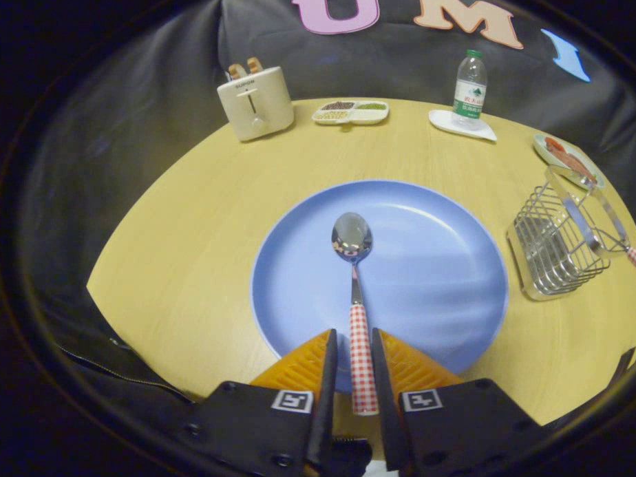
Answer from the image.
the cream toaster distance from viewpoint (centimetres):
33.7
the point at (468, 160) depth (from camera) (centimetres):
27.3
distance camera to the round wooden table at (203, 215) (centimetres):
28.3
the divided snack tray depth estimate (centimetres):
39.7
the point at (419, 89)-the point at (199, 311) closer to camera:
point at (199, 311)
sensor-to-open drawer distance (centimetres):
Not visible.
